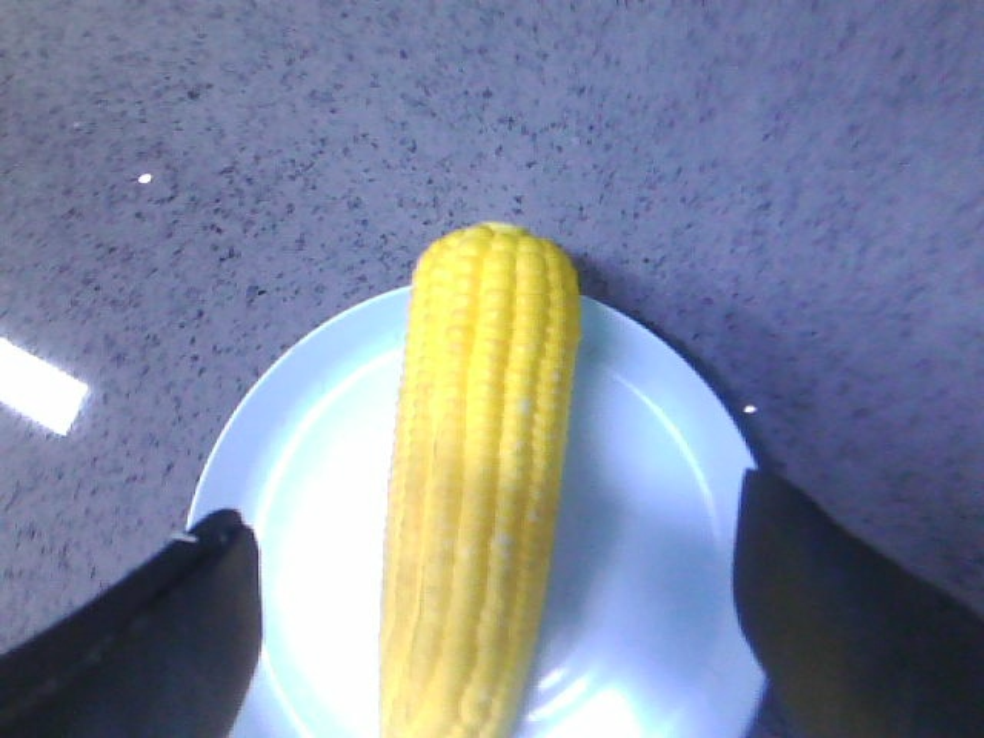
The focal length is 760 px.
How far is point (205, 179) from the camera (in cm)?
30.3
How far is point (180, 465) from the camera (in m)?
0.28
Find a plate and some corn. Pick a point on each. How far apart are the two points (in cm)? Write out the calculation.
Plate: at (643, 654), depth ≈ 22.4 cm
Corn: at (494, 334), depth ≈ 19.4 cm
Offset in the image plane ≈ 10.3 cm
Depth offset = 22.4 − 19.4 = 3.0 cm
Distance = √(offset in the image plane² + depth offset²) = √(10.3² + 3.0²) = 10.7 cm
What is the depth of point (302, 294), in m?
0.28
